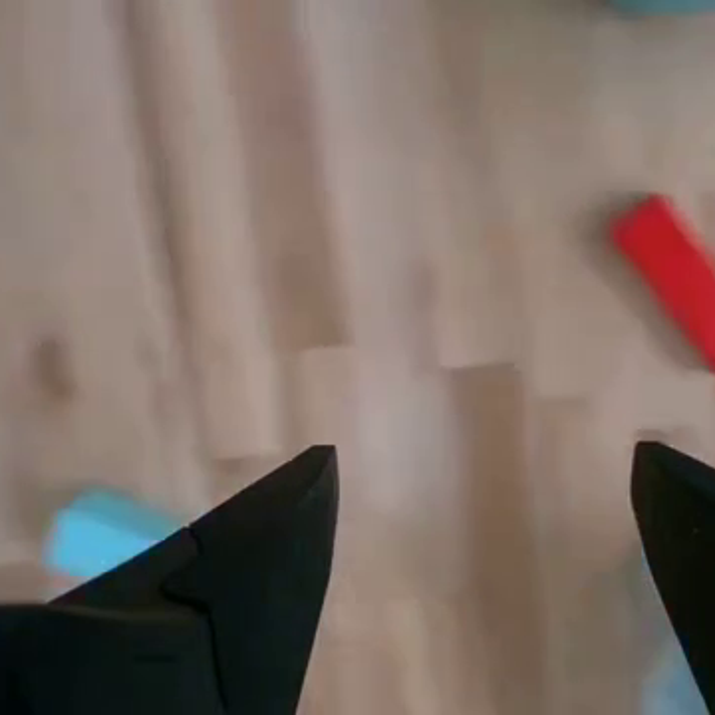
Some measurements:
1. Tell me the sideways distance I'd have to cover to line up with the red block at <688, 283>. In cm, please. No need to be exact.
right 11 centimeters
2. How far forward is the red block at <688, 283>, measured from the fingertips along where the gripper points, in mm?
approximately 200 millimeters
